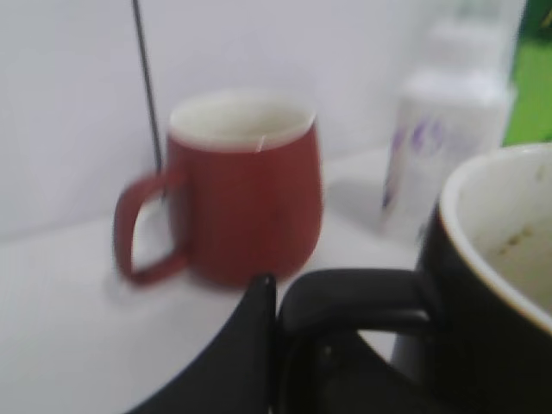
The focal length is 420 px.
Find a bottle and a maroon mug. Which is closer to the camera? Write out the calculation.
Bottle: at (459, 95), depth ≈ 22.1 cm
Maroon mug: at (240, 177), depth ≈ 19.9 cm
Comparison: 19.9 < 22.1
Closer: maroon mug
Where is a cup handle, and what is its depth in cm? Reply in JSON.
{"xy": [171, 178], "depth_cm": 20.4}
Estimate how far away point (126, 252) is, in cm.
19.9
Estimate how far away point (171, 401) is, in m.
0.062
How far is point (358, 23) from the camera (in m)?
0.340
